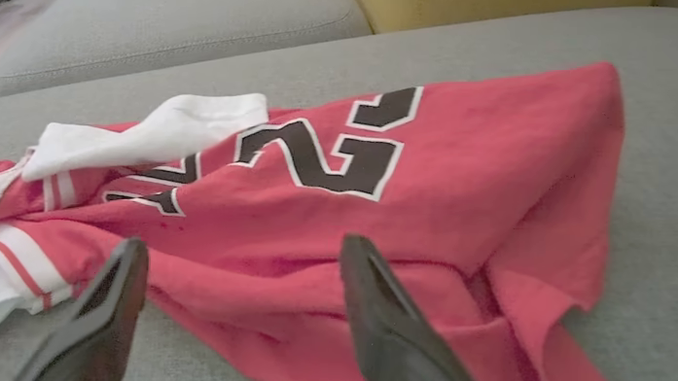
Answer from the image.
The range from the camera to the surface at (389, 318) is 8.9 centimeters.
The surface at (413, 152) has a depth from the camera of 21.4 centimeters.
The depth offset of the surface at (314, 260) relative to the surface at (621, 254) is -4.1 centimeters.
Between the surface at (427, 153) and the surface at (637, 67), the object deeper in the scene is the surface at (637, 67).
